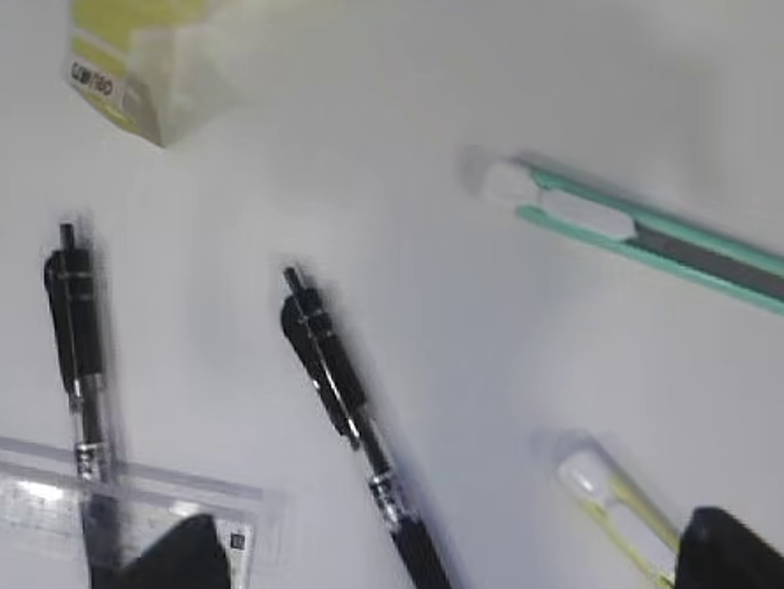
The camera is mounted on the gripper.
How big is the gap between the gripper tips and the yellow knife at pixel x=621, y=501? 0.163 m.
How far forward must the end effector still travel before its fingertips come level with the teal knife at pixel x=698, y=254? 0.154 m.
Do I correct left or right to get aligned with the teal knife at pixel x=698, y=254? Right.
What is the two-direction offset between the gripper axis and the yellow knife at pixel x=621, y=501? Right 0.057 m, then down 0.082 m.
